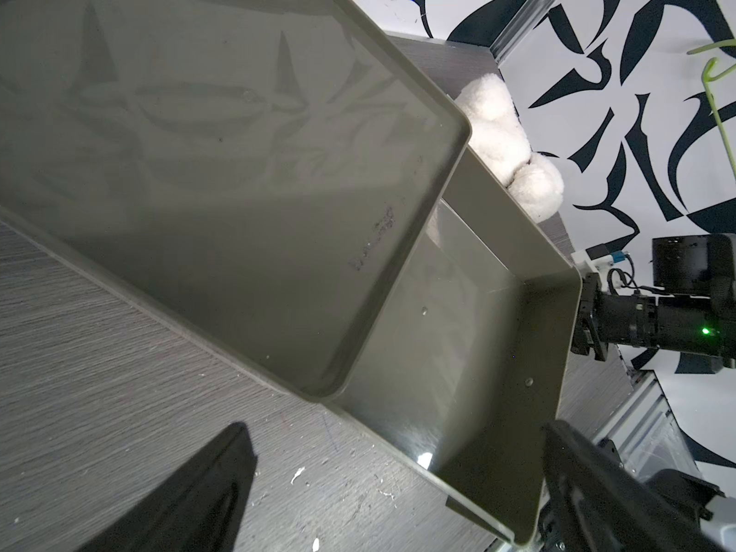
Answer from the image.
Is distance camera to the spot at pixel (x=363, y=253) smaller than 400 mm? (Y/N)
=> Y
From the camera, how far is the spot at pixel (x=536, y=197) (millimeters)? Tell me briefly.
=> 422 mm from the camera.
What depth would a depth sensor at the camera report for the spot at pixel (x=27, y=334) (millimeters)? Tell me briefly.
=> Roughly 266 mm.
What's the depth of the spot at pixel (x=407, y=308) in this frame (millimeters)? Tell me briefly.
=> Somewhere near 235 mm.
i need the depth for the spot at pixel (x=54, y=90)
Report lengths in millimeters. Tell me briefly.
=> Estimated at 123 mm.
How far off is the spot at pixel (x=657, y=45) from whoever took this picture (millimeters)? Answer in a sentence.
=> That's 464 mm.
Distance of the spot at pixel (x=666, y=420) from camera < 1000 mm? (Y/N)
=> Y
